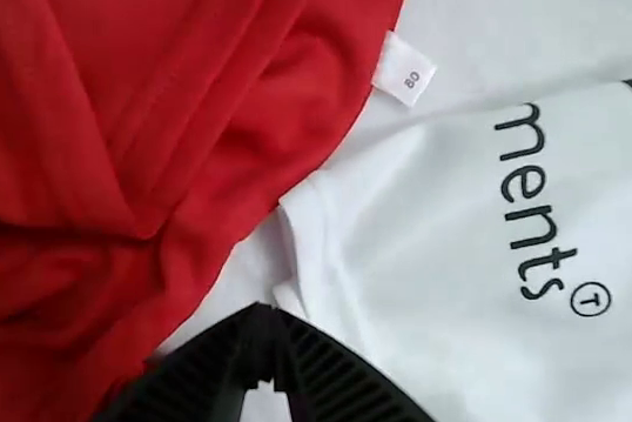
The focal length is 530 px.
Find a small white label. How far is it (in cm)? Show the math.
Pixel: (405, 72)
Endpoints: (381, 58), (426, 84)
Size in pixels = √((426 - 381)² + (84 - 58)²) = 52 px
Real size ≈ 1.6 cm
Distance from the camera = focal length · real size / size in pixels = 530 · 1.6 / 52 = 16.3 cm
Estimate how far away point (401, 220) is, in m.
0.17
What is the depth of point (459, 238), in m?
0.17
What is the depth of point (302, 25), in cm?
14.6
